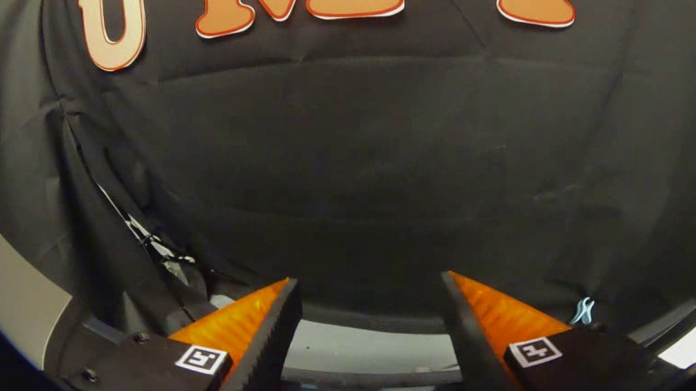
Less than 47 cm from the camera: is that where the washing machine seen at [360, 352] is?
No
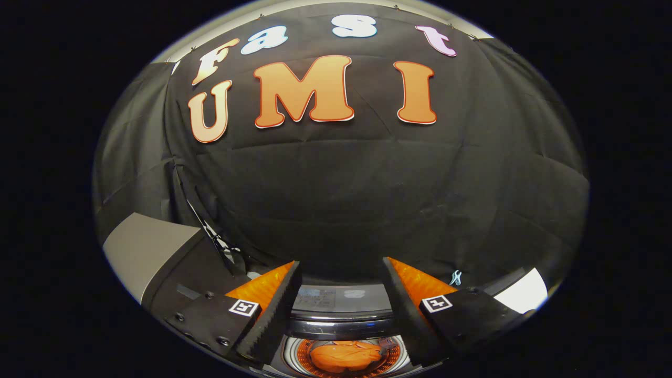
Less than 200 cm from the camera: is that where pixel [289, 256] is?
Yes
